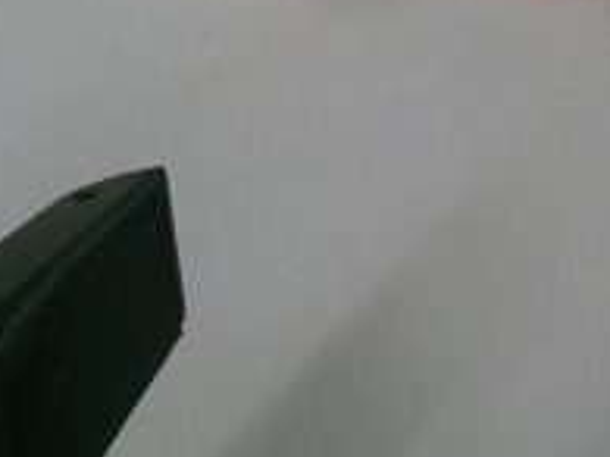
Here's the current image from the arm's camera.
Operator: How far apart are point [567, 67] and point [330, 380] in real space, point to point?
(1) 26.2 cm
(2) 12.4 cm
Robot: (2) 12.4 cm
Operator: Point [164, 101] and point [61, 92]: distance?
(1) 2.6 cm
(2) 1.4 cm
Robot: (1) 2.6 cm
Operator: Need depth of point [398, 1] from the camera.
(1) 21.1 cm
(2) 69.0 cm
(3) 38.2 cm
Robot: (1) 21.1 cm
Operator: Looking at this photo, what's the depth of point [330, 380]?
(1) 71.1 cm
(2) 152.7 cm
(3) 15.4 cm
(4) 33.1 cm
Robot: (3) 15.4 cm
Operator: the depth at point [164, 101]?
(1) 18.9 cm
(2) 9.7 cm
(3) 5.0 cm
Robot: (1) 18.9 cm
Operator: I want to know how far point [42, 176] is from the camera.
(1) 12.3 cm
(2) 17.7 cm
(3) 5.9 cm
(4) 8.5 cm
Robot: (2) 17.7 cm
